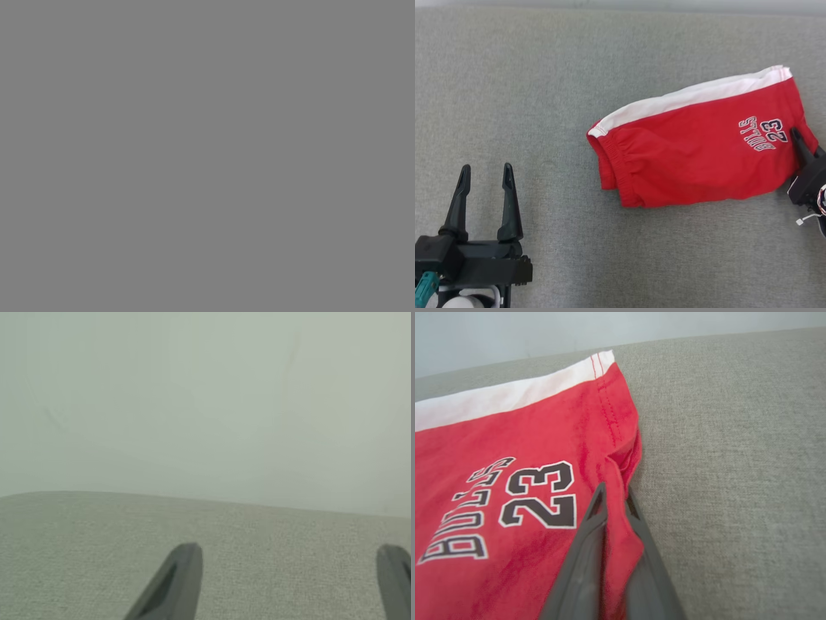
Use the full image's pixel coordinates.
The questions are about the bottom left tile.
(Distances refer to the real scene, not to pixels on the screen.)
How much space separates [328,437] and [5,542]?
37.1 cm

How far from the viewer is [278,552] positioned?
327 mm

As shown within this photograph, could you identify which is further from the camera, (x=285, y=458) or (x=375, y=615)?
(x=285, y=458)

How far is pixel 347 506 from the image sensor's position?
56.7 centimetres

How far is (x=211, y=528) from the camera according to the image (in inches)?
14.70

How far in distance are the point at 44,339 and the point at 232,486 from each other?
0.961ft

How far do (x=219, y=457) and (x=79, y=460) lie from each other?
19.4cm

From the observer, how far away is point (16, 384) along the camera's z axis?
61.4 cm

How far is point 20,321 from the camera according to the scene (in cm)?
58.4

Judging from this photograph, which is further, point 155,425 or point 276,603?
point 155,425

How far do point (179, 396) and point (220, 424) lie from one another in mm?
60

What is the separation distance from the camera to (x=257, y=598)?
0.898 ft

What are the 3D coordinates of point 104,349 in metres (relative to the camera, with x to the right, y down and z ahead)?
(-0.119, -0.140, 0.572)

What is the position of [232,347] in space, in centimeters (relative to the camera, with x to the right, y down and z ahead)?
(3.3, -13.9, 53.5)

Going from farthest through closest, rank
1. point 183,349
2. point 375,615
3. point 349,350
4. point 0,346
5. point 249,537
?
point 0,346
point 183,349
point 349,350
point 249,537
point 375,615

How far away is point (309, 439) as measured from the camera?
0.550 m

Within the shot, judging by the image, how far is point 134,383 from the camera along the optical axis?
57.8cm

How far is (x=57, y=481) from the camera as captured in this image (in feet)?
2.135

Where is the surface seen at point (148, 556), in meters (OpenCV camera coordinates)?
(-0.042, 0.069, 0.335)

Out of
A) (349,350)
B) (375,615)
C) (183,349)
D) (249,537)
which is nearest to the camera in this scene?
(375,615)

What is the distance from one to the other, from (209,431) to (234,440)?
0.034 metres

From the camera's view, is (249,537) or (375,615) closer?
(375,615)

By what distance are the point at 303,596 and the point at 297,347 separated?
0.333m
